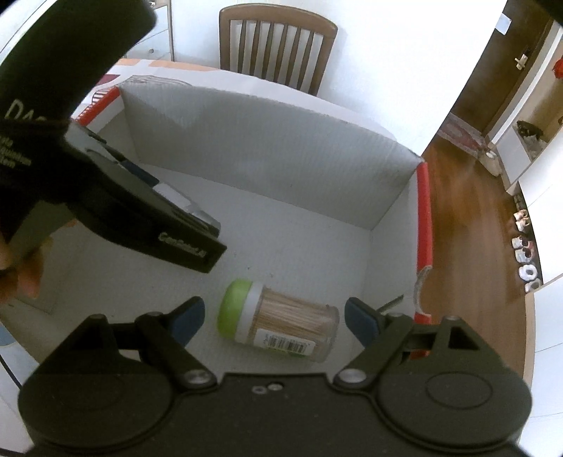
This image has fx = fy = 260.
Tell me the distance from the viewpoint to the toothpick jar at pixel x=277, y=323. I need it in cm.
16.7 centimeters
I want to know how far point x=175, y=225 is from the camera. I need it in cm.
10.2 centimeters
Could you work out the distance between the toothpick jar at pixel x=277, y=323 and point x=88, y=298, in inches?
6.9 inches
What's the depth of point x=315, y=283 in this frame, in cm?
23.2 centimeters
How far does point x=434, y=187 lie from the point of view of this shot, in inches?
57.5 inches
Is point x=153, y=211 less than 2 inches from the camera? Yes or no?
No
